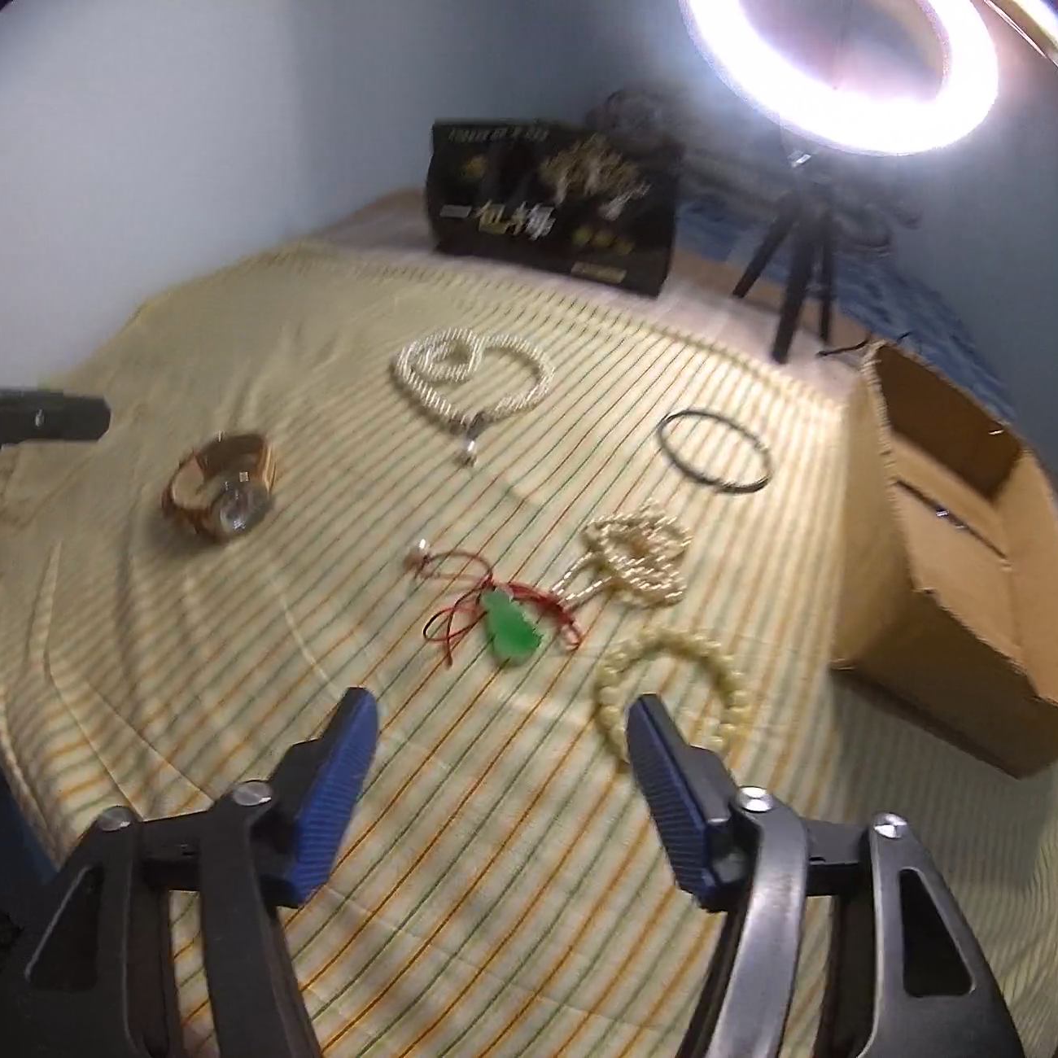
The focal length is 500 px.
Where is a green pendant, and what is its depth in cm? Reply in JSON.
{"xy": [513, 640], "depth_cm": 18.4}
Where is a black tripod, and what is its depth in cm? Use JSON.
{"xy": [807, 207], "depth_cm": 27.3}
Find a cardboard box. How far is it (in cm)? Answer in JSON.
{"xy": [920, 501], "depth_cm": 23.7}
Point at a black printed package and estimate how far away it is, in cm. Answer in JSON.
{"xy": [549, 196], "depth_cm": 35.4}
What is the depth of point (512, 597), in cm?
19.6
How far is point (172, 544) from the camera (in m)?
0.209
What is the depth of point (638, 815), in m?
0.148
